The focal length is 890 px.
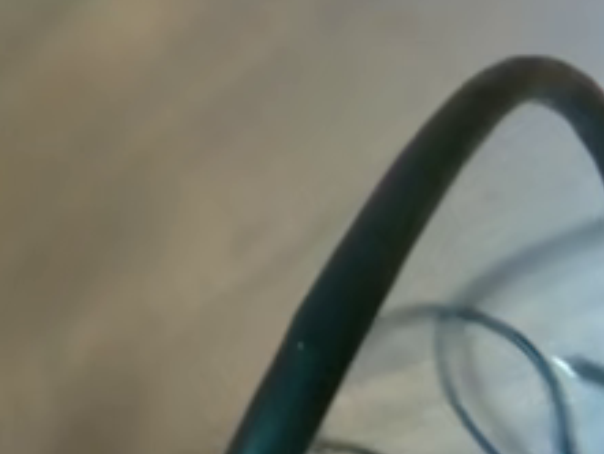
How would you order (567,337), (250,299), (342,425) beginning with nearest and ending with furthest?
(567,337) → (342,425) → (250,299)

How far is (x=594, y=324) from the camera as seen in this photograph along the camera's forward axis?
0.47 meters

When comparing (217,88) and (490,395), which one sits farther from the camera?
(217,88)

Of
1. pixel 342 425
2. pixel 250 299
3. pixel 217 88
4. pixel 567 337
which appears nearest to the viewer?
pixel 567 337

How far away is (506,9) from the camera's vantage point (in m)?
0.52

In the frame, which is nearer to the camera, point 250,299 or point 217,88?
point 250,299

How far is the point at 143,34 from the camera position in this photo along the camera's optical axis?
2.155 ft

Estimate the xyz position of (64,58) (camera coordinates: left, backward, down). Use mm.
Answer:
(189, -696, -134)

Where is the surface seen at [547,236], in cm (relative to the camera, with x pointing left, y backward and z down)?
(-12.1, -49.2, 0.7)

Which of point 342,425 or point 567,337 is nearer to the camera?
point 567,337

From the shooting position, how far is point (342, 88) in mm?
566

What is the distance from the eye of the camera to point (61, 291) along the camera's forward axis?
659 millimetres

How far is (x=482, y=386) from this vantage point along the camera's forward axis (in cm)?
49.3

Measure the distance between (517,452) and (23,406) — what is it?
373mm

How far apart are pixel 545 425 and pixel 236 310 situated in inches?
7.80

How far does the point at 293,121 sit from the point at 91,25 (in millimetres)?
209

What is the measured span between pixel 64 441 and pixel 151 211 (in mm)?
184

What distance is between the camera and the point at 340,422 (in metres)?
0.53

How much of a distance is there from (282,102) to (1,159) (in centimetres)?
27.0

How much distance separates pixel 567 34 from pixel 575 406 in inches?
7.45

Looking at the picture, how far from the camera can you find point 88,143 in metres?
0.67

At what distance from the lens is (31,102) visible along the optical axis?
70.8 cm

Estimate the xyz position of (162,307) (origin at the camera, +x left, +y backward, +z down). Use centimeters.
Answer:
(9.7, -60.7, 5.5)
